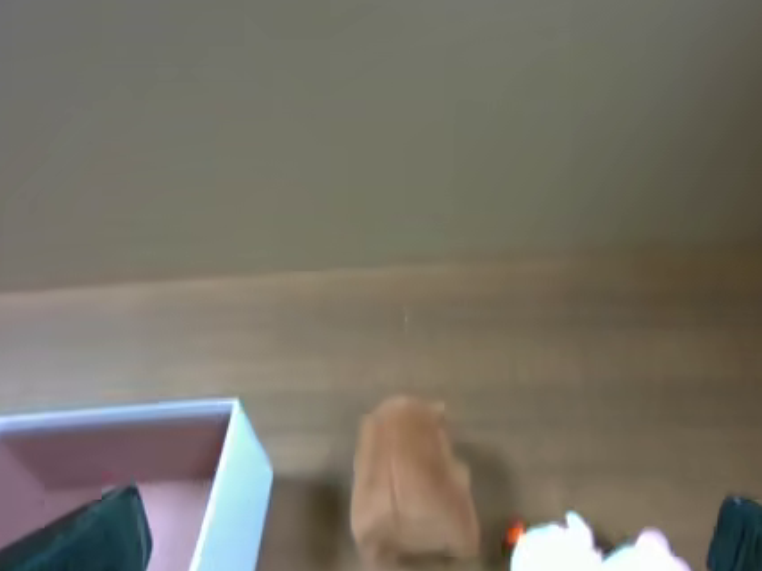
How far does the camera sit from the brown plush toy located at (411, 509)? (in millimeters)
Somewhere near 353mm.
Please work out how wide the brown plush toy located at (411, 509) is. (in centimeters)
About 7.8cm across.
